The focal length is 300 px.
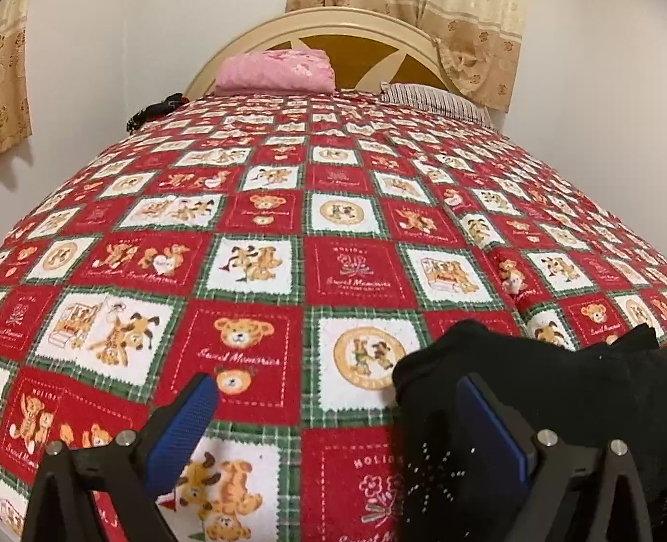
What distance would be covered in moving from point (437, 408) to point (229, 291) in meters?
0.17

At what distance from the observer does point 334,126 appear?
65.8 cm

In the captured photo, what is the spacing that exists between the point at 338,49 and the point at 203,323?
1.61m

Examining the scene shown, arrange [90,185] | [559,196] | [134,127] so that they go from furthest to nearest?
1. [134,127]
2. [559,196]
3. [90,185]

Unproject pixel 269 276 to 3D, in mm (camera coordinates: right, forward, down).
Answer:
(-51, 234, 4)

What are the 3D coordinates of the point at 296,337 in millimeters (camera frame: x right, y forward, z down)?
(-24, 190, 43)

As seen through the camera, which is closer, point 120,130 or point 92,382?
point 92,382

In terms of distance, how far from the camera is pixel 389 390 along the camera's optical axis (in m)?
0.17

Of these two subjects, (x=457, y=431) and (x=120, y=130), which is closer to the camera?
(x=457, y=431)

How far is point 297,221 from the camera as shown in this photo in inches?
11.85

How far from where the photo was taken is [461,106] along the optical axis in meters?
1.19

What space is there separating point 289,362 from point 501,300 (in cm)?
19.6

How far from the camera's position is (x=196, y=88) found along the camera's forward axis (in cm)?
131.1

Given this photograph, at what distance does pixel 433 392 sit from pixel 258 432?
0.10 m

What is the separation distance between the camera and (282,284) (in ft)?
0.75

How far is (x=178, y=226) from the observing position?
28.0 cm

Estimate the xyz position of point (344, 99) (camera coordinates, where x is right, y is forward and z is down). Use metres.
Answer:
(0.045, 1.076, -0.707)

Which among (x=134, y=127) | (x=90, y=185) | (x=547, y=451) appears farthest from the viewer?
(x=134, y=127)

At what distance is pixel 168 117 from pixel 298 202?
0.85 m

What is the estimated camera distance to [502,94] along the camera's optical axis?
1.34 metres

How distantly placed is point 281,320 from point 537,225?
400 mm

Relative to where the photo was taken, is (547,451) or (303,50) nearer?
(547,451)

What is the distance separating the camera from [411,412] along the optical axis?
0.469 ft
